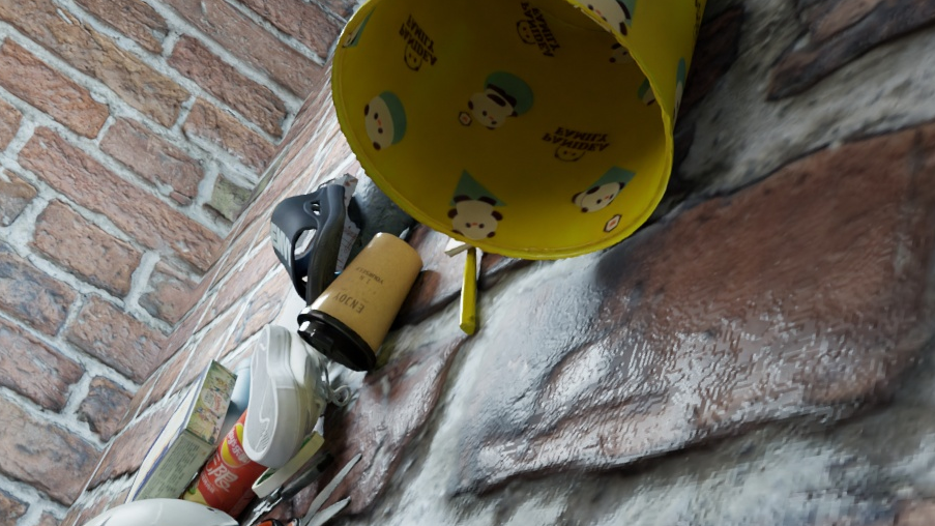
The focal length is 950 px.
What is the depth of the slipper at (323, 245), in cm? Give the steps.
Opposite edges: (328, 184), (307, 305)
Physical size across the view ≈ 14.1 cm
Size in the image = √((328 - 307)² + (305 - 184)²) = 123 px
Distance = focal length · physical size / size in the image = 950 · 14.1 / 123 = 108.9 cm
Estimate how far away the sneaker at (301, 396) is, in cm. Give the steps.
Opposite edges: (324, 357), (243, 446)
Physical size across the view ≈ 12.4 cm
Size in the image = √((324 - 243)² + (446 - 357)²) = 120 px
Distance = focal length · physical size / size in the image = 950 · 12.4 / 120 = 98.2 cm
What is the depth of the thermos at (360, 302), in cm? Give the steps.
Opposite edges: (390, 233), (329, 359)
Physical size across the view ≈ 14.3 cm
Size in the image = √((390 - 329)² + (359 - 233)²) = 140 px
Distance = focal length · physical size / size in the image = 950 · 14.3 / 140 = 97.0 cm
